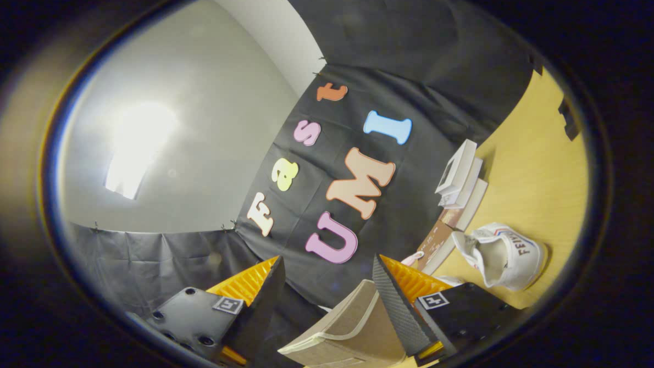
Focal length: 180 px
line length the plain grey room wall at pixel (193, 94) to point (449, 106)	2018 millimetres
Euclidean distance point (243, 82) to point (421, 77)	1614 millimetres
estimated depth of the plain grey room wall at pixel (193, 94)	1110 millimetres
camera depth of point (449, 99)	728 millimetres
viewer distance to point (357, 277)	881 millimetres
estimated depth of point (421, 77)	740 millimetres
